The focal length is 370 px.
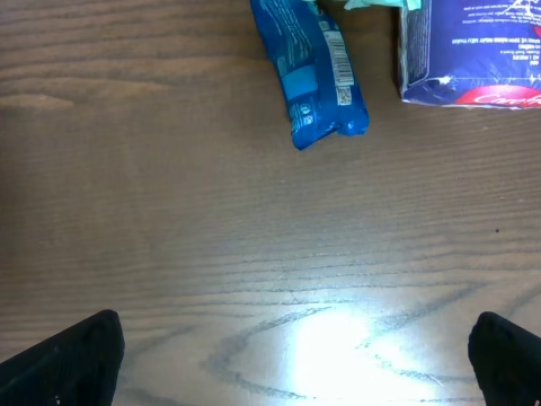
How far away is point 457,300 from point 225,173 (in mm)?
197

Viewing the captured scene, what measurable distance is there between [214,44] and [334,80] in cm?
9.9

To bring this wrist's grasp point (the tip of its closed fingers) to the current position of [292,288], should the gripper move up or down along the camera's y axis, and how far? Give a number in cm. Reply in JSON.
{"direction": "down", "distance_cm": 3.0}

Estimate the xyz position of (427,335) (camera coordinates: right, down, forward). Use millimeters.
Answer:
(119, 100, 268)

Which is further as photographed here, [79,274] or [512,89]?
[79,274]

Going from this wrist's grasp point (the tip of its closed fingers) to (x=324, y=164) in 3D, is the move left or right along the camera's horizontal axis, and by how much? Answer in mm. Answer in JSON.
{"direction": "right", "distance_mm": 35}

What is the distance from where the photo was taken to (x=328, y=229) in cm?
27.1

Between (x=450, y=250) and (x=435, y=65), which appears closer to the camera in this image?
(x=435, y=65)

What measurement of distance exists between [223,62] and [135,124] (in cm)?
8.1

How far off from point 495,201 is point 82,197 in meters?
0.31

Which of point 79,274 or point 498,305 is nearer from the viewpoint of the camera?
point 498,305

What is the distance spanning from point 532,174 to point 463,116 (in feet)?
0.21

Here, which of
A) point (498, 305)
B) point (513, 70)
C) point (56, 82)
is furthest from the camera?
point (56, 82)

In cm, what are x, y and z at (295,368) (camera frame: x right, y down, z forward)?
(2.0, 12.7, 28.1)

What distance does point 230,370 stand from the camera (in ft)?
0.94

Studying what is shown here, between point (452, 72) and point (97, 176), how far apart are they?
0.26 m

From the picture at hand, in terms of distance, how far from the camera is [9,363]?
2.77 inches

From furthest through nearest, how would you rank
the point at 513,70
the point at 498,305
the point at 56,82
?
1. the point at 56,82
2. the point at 498,305
3. the point at 513,70

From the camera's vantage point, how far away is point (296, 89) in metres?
0.23

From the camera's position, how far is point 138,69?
278mm

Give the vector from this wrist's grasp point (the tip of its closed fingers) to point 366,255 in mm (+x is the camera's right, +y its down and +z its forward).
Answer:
(67, 5, 174)

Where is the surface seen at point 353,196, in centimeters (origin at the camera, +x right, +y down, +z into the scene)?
(6.1, -0.5, 26.7)

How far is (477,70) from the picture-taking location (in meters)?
0.20

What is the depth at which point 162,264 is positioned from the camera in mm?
286

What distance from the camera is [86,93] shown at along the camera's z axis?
0.929ft

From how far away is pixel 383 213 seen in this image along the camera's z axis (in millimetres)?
266

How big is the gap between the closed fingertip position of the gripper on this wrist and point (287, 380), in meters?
0.21
